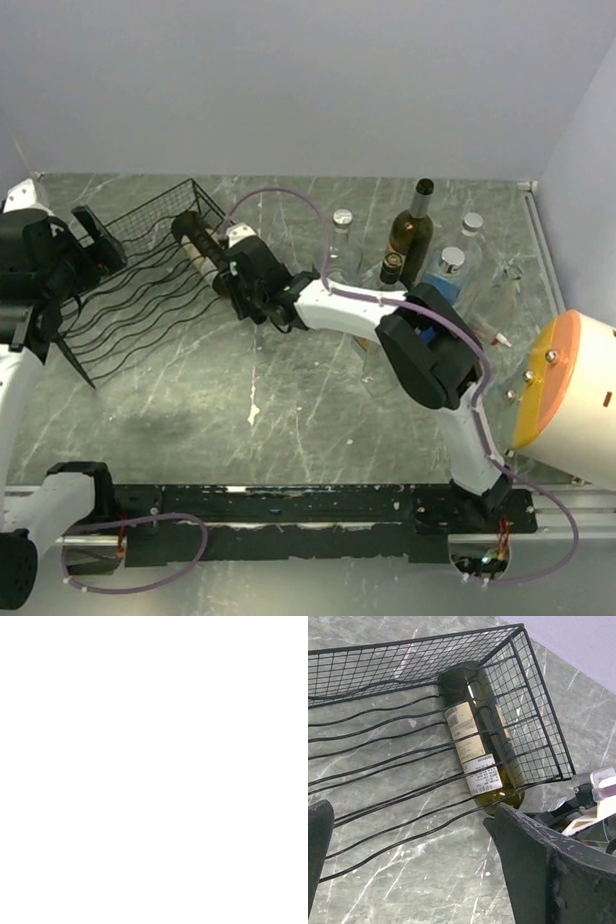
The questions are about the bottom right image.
1. The bottle at column 479, row 743, left or right of the fingertips, and how much?
7.8 centimeters right
2. Straight-line distance, gripper fingertips to the rack at column 344, row 670?
31.6 centimeters
3. fingertips to the bottle at column 479, row 743, forward component along the gripper's axis only?
19.2 centimeters
